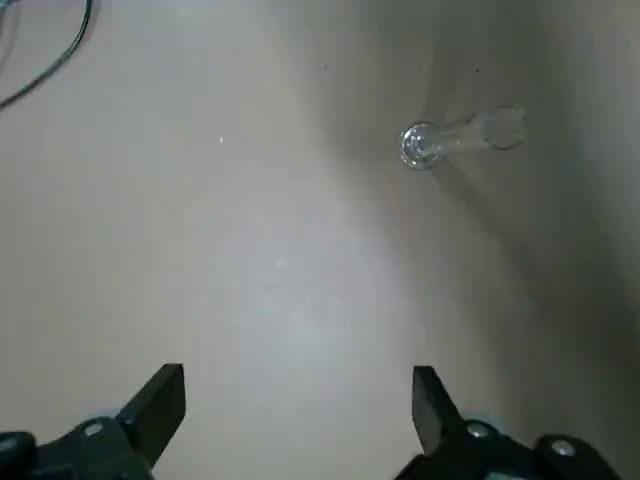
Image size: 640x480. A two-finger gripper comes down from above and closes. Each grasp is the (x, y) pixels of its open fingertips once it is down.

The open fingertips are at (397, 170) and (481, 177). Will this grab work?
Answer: No

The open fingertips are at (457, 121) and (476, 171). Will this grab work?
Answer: No

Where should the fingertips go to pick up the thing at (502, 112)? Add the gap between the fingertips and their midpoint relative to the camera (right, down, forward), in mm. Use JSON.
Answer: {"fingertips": [[480, 107], [503, 156]], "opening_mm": 42, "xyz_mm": [132, -88, 299]}

